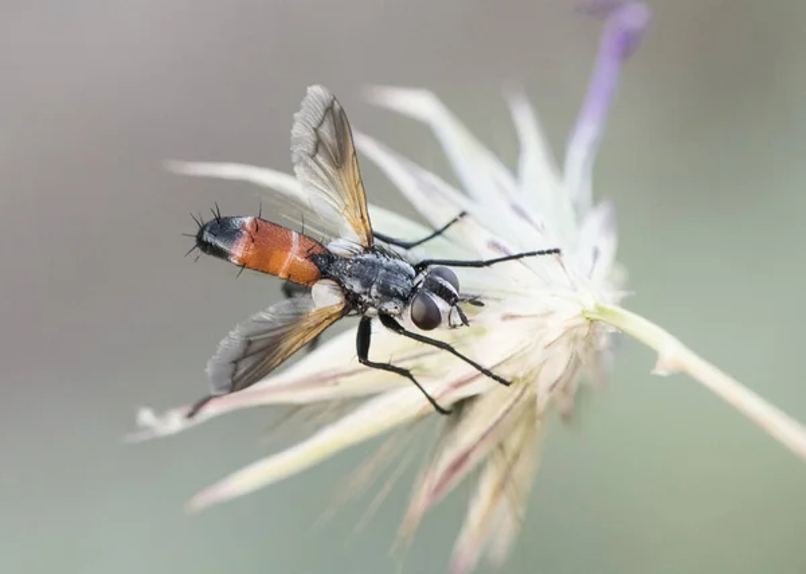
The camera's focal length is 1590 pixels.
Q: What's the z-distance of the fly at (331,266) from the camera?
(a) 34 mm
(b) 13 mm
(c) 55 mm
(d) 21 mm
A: (c) 55 mm
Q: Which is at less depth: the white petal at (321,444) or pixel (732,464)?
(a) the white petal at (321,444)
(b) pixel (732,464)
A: (a) the white petal at (321,444)
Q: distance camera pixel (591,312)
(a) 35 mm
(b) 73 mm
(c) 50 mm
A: (c) 50 mm
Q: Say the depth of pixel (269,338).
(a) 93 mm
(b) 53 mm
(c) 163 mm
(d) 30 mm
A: (b) 53 mm
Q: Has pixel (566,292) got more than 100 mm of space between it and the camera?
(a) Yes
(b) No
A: (b) No
